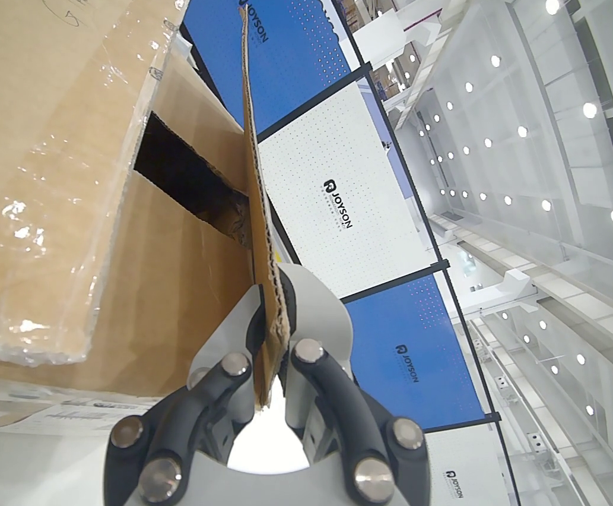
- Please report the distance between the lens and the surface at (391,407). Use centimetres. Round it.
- Approximately 258 cm.
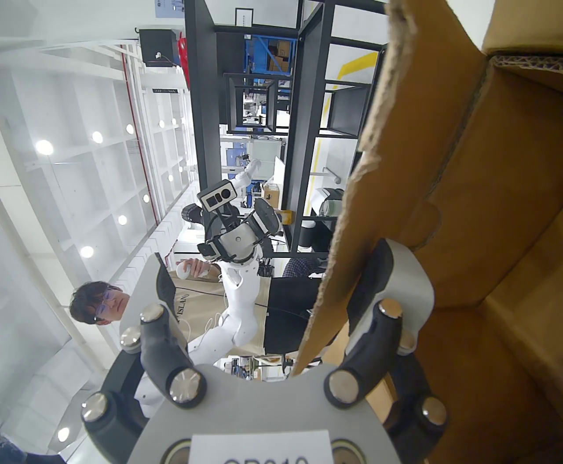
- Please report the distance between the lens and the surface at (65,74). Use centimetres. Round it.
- Approximately 290 cm.
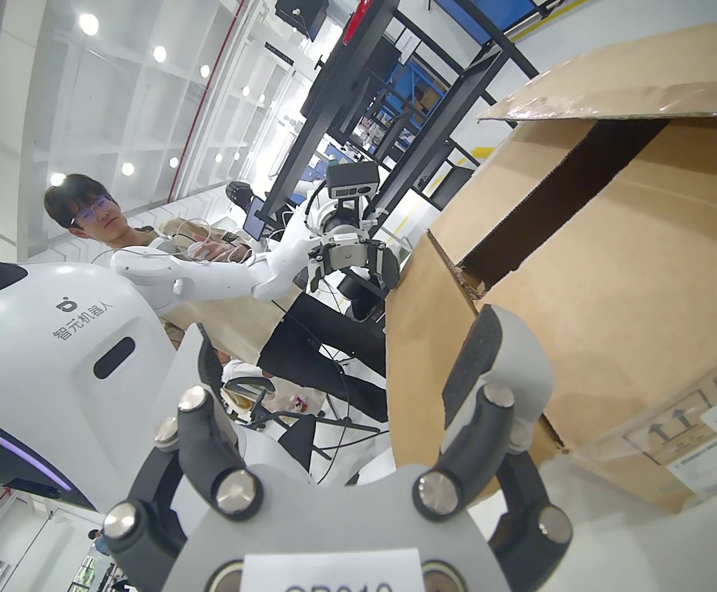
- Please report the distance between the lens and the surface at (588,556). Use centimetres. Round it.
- Approximately 18 cm.
